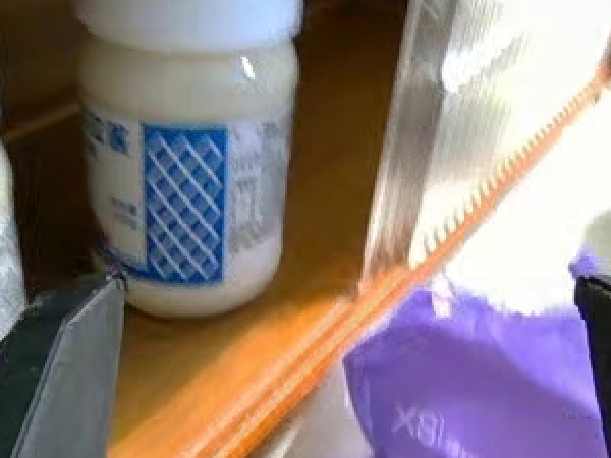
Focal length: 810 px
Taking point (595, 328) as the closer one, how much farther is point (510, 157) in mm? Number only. 230
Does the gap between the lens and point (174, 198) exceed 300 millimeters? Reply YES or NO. NO
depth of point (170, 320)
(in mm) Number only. 234
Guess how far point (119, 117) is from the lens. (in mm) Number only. 201
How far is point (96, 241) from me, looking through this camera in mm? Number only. 233
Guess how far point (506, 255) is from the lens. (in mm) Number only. 310
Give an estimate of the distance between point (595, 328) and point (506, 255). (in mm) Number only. 205
